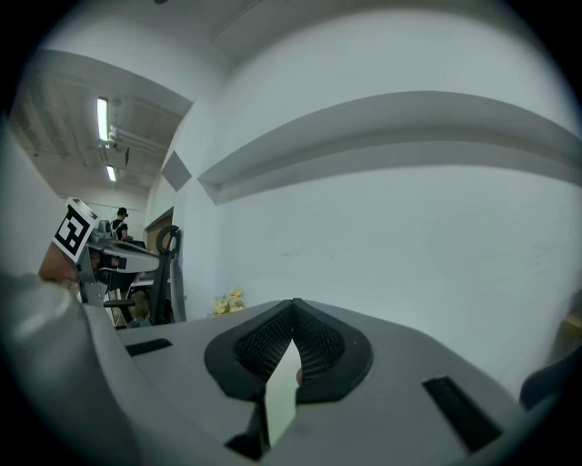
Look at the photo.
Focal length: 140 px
Question: Guess how far the point at <192, 135> is from the lens.
[A] 66.0 cm
[B] 136.4 cm
Answer: A

Question: Guess how far the point at <358, 269> is from the lens.
[A] 309.7 cm
[B] 78.0 cm
[C] 155.4 cm
[D] 39.1 cm
Answer: D

Question: Guess how far the point at <251, 211> is from the lens.
[A] 64.8 cm
[B] 122.5 cm
Answer: A

Question: Guess how far the point at <304, 227> is from the lens.
[A] 49.8 cm
[B] 187.2 cm
[C] 96.6 cm
[D] 362.9 cm
Answer: A

Question: Guess how far the point at <367, 207> is from the lens.
[A] 39.1 cm
[B] 22.3 cm
[C] 12.7 cm
Answer: A

